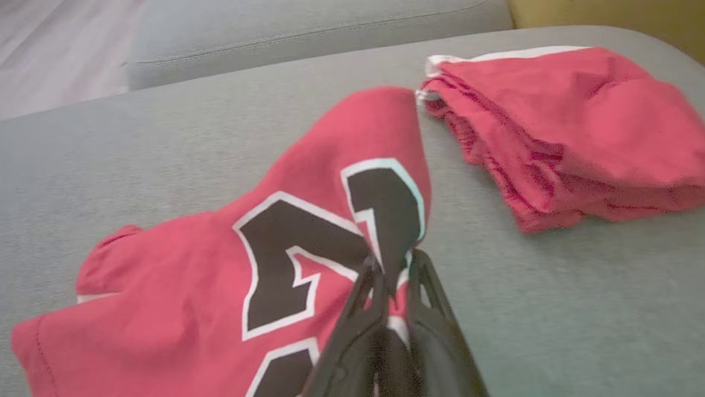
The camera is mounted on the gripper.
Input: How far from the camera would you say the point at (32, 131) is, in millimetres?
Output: 349
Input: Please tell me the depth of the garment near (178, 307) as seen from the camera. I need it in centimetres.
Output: 15.4
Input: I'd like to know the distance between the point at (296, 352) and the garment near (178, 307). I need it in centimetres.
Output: 7.1
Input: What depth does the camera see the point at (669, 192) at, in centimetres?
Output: 18.2
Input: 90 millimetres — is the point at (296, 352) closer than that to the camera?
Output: no
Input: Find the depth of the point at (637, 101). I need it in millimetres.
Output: 203
